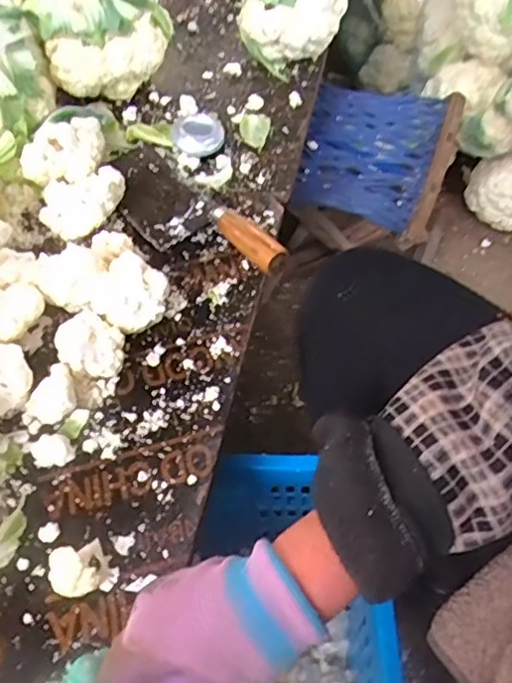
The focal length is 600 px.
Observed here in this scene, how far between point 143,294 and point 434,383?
0.304 m

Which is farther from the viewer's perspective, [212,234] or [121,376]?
[212,234]

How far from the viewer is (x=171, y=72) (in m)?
0.897

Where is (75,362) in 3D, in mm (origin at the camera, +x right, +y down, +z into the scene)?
(-161, 19, 542)

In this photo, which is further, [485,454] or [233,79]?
[233,79]

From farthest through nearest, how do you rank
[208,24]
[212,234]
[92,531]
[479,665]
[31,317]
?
[208,24] → [212,234] → [31,317] → [92,531] → [479,665]

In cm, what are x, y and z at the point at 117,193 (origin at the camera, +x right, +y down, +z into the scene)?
(-15.7, -16.8, 68.2)

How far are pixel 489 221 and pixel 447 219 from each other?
0.083 meters

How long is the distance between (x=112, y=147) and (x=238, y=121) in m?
0.172

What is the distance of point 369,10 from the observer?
4.757 ft

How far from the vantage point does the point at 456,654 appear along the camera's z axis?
1.211ft

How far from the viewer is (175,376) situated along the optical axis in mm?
561

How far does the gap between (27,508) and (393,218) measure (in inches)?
23.07

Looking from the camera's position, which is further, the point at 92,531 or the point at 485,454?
the point at 92,531

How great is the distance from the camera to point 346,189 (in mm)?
864

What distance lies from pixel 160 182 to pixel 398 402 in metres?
0.466

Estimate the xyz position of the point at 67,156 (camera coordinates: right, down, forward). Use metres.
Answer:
(-0.220, -0.217, 0.706)

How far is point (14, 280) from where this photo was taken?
0.591 metres

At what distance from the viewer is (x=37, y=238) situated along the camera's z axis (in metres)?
0.682

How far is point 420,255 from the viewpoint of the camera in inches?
44.56

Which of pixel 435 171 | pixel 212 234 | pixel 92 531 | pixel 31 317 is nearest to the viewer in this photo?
pixel 92 531

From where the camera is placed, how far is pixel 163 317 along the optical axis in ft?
1.896

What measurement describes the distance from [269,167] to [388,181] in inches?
8.56
